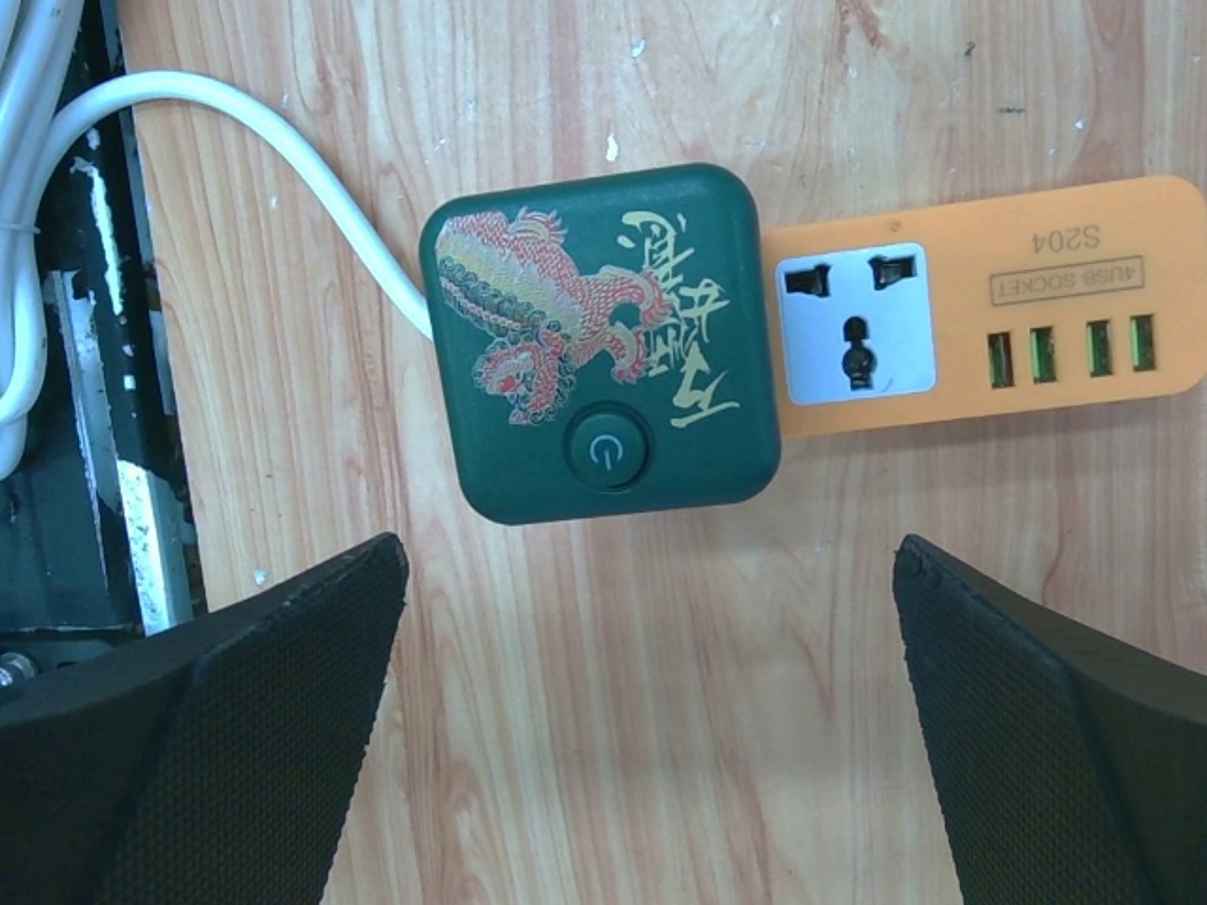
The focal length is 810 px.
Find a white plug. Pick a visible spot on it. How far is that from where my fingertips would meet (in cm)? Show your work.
Where the fingertips would meet: pixel (646, 555), depth: about 14.9 cm
White plug: pixel (849, 293), depth: about 18.6 cm
Ahead = object depth - fingertip depth = 18.6 - 14.9 = 3.7 cm
Right of the fingertips: about 4.5 cm
Down from the fingertips: about -5.5 cm
Straight-line distance = sqrt(ahead^2 + right^2 + down^2) = sqrt(3.7^2 + 4.5^2 + (-5.5)^2) = 8.0 cm
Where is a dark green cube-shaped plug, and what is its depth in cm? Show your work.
Location: (595, 274)
Edges: (582, 180), (623, 511)
Span in pixels = sqrt((623 - 582)^2 + (511 - 180)^2) = 334 px
Real span: about 5.5 cm
Distance = focal length * real span / span in pixels = 810 * 5.5 / 334 = 13.3 cm
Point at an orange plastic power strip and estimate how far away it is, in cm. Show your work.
Location: (1066, 278)
Edges: (980, 199), (1004, 411)
Span in pixels = sqrt((1004 - 980)^2 + (411 - 199)^2) = 213 px
Real span: about 4.8 cm
Distance = focal length * real span / span in pixels = 810 * 4.8 / 213 = 18.3 cm
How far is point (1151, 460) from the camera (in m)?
0.214
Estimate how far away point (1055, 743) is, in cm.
8.5
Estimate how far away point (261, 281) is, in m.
0.232
